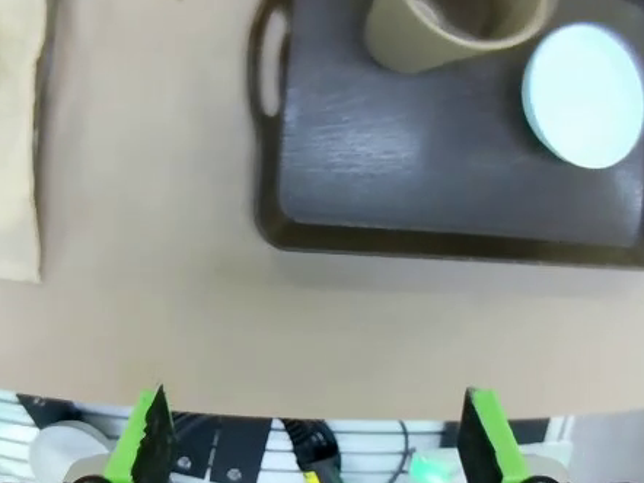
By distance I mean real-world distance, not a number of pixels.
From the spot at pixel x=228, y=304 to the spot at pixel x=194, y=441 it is 10.1 inches.
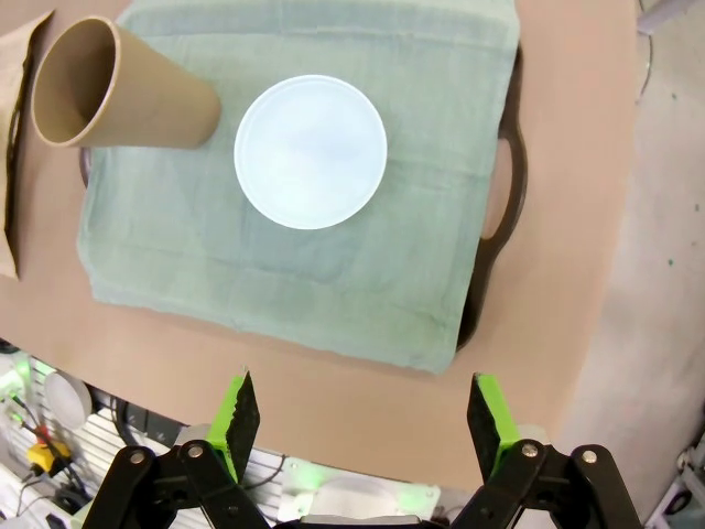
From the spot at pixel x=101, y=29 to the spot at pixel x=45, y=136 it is 3.2 inches.
